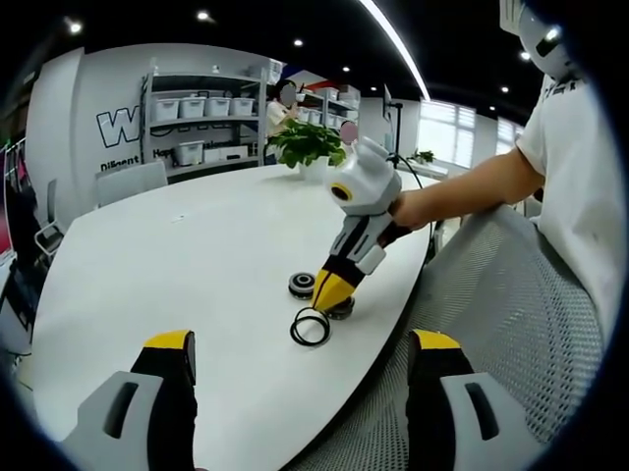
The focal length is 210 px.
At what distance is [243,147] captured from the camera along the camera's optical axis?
2509 millimetres

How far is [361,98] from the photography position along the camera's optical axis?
4.888 m

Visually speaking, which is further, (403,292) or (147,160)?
(147,160)

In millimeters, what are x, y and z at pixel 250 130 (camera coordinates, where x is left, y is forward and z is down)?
(879, 2690, -1595)

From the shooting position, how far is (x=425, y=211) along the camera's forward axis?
9.42 inches

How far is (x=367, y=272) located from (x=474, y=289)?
0.149 metres

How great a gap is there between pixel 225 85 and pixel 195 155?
1.067 metres

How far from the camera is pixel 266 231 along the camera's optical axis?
465 millimetres

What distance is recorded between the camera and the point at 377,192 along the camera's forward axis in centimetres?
20.3

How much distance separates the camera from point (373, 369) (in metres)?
0.200

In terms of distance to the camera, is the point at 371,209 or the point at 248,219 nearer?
the point at 371,209

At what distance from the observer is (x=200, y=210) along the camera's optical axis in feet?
1.862

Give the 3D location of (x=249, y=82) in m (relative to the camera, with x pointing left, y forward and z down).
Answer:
(0.786, 2.059, -2.028)

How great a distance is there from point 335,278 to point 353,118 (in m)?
5.048

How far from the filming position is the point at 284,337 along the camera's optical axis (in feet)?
0.722

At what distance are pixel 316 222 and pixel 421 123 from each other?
5.787 m

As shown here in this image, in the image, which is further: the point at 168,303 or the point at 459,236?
the point at 459,236

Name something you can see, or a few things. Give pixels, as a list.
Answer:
- mesh chair [511, 295]
- rings [312, 327]
